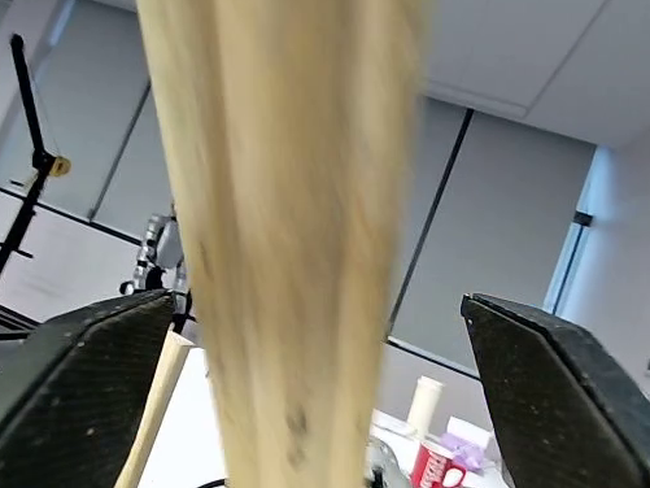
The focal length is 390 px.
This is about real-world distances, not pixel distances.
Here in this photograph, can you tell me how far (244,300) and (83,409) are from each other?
0.034m

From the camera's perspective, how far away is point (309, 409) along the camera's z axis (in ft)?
0.277

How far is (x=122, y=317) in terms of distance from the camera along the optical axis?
76 mm

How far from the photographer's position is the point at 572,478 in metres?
0.055

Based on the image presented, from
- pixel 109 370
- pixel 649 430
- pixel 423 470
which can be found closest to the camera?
pixel 649 430

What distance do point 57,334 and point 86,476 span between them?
0.024 m

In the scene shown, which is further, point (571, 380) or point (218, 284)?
point (218, 284)

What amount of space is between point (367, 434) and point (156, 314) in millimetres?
56

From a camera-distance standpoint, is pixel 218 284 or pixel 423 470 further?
pixel 423 470

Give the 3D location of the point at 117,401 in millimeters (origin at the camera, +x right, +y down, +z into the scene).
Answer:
(-39, 30, 73)

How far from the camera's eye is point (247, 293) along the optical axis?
8.3cm

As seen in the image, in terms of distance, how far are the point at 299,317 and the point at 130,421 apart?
4.0 cm

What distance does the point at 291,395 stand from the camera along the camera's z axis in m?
0.084

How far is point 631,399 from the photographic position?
0.055 metres

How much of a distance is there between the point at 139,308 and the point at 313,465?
2.12 inches

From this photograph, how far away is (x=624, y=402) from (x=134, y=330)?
8.6cm

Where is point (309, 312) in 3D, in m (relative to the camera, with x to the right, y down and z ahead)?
(-0.003, 0.015, 0.082)

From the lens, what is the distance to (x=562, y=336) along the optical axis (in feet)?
0.218

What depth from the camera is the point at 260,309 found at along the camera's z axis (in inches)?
3.27

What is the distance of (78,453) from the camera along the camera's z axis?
6.1 cm

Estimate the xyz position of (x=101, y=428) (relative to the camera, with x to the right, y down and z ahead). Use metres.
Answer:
(-0.039, 0.032, 0.067)

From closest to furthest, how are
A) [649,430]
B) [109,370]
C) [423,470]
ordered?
[649,430] < [109,370] < [423,470]

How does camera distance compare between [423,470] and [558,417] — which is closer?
[558,417]
